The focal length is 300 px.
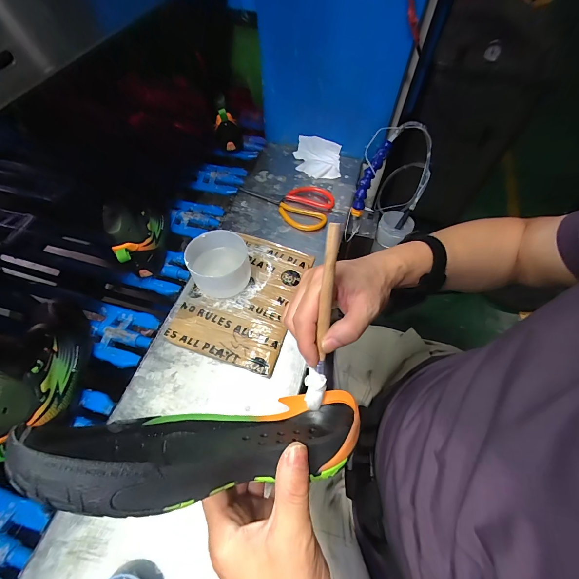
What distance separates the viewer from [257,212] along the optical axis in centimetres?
61.5

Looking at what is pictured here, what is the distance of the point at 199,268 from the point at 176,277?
9.4cm

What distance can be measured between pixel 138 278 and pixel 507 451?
57.7cm

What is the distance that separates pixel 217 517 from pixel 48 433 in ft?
0.425

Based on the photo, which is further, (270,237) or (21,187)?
(21,187)

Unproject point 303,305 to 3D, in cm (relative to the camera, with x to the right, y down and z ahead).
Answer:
(1.2, 1.5, 26.4)

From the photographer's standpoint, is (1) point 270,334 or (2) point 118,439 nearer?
(2) point 118,439

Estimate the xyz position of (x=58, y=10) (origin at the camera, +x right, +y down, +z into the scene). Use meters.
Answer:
(-0.522, -0.630, 0.669)

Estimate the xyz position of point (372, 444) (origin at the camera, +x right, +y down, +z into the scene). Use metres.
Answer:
(0.102, 0.190, 0.363)

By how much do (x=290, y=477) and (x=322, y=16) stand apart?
592 millimetres

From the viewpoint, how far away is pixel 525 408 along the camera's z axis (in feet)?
0.702

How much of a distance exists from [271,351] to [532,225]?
369mm

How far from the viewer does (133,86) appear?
2.757 ft

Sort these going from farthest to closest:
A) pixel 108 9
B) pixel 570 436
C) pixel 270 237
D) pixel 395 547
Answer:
pixel 108 9 > pixel 270 237 > pixel 395 547 > pixel 570 436

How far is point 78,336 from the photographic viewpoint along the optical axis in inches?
18.84

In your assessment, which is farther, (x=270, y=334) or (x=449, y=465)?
(x=270, y=334)

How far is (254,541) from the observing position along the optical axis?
0.671ft

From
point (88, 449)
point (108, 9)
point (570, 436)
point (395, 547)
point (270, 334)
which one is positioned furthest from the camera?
point (108, 9)

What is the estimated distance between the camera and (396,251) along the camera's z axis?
0.321 meters

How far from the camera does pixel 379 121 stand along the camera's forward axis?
2.450 ft

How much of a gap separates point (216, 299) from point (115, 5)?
740 mm

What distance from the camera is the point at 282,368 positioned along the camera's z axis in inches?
17.12

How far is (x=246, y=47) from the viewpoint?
0.660 metres
